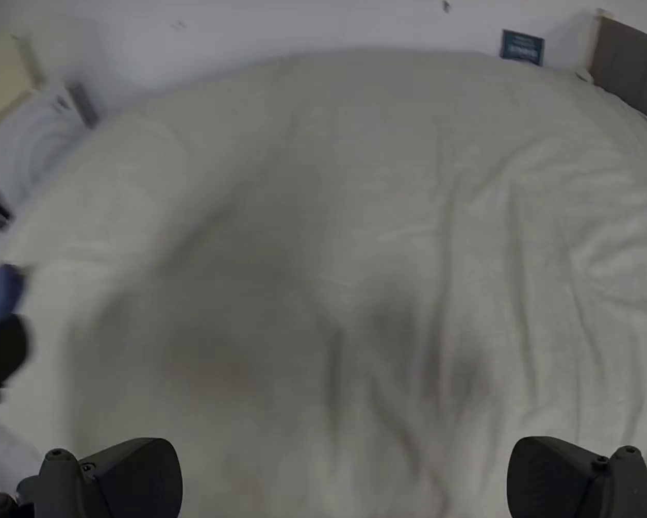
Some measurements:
1. By what amount is the spot at pixel 351,51 deeper than the spot at pixel 402,58 in centimeters? A rough figure will do. Format: JSON
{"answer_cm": 11}
2. Hey, which is nearer the camera, the spot at pixel 344,204 or the spot at pixel 442,435? Format: JSON
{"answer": "spot at pixel 442,435"}
3. So how far away from us is the spot at pixel 443,391 in this picture in centimeters? A rough figure will do. Format: JSON
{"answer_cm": 18}
4. Estimate how far from the lens the spot at pixel 479,469 is. (Unit: centimeters) A rough figure will do. Format: JSON
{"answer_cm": 14}
5. What's the depth of the spot at pixel 278,286 in this frame in centimeters? A rough figure will do. Format: JSON
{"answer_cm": 26}
6. how far is the spot at pixel 442,435 from the spot at pixel 402,58 in real life
(Unit: centimeters) A rough figure will do. Format: JSON
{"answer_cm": 90}
